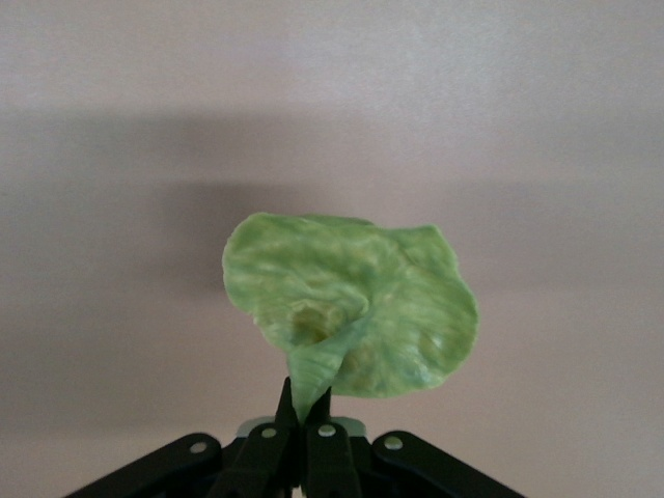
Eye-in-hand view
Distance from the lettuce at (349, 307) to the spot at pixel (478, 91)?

Looks like 20.6 centimetres.

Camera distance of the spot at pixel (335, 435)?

The spot at pixel (335, 435) sits about 11.5 centimetres away.

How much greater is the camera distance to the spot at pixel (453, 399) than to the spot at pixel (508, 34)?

The spot at pixel (453, 399) is farther by 10.2 centimetres.

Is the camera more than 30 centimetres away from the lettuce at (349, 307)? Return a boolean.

False

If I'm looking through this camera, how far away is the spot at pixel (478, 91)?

Close to 27.4 centimetres.

